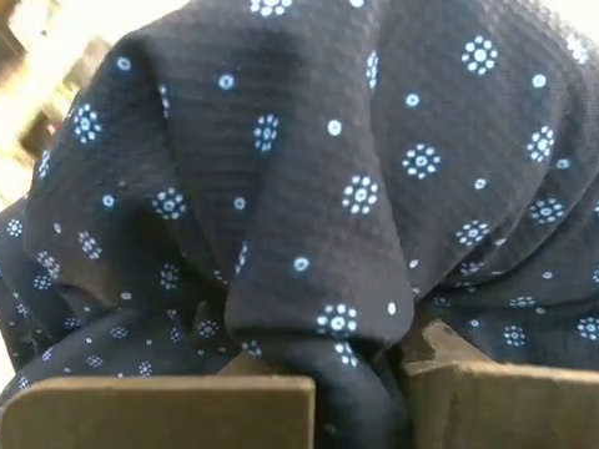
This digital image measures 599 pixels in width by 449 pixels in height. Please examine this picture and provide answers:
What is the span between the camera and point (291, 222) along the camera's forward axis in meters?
0.069

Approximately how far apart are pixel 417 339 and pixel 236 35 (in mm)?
64

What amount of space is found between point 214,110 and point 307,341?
0.148 ft

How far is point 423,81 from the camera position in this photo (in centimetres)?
7.7

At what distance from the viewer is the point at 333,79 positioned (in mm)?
72

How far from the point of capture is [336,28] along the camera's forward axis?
7.2 cm

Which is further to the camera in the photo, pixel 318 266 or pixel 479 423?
pixel 318 266

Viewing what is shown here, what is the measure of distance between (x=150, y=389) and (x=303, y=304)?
3.5 cm

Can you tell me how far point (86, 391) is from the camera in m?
0.035

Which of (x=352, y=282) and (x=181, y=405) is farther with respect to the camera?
(x=352, y=282)

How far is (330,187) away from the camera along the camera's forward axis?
0.069 meters

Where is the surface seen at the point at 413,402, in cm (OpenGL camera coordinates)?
(1.6, -2.5, -5.8)

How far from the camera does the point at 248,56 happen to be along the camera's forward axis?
74mm

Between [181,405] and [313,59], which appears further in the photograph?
[313,59]

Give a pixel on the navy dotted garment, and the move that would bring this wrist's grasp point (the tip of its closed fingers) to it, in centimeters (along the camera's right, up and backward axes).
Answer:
(351,337), offset (0.1, 0.1, 4.3)

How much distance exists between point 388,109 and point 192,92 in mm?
37

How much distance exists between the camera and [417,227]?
0.264ft

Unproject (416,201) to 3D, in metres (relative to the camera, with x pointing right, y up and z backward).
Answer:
(0.023, 0.004, -0.080)
